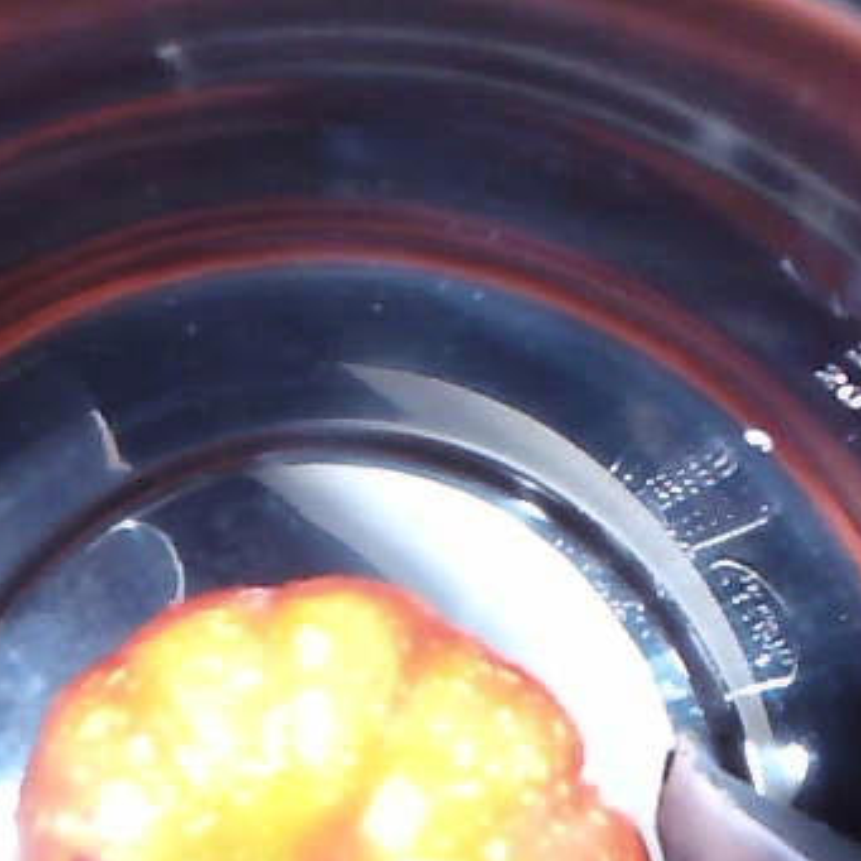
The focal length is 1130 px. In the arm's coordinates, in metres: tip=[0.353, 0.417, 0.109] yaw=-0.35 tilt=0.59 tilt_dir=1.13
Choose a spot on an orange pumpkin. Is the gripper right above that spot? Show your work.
Orange pumpkin: pixel (339, 842)
Where the gripper would land: (282, 779)
Gap right in the picture ≈ 0.005 m
Gap up in the picture ≈ -0.007 m
Picture right, in the arm's axes = (cos(yaw), sin(yaw)) = (cos(-0.35), sin(-0.35)) = (0.939, -0.343)
Picture up, in the arm's axes = (-sin(yaw), cos(yaw)) = (0.343, 0.939)
Move = gap right * picture right + gap up * picture up = 0.005 * (0.939, -0.343) + (-0.007) * (0.343, 0.939) = (0.002, -0.008) m
Goal = tip + move = (0.353, 0.417) + (0.002, -0.008) = (0.355, 0.409) m
Length of the move = sqrt(0.002^2 + (-0.008)^2) = 0.008 m
Lined up (within 0.02 m)? 0.008 < 0.02, so yes
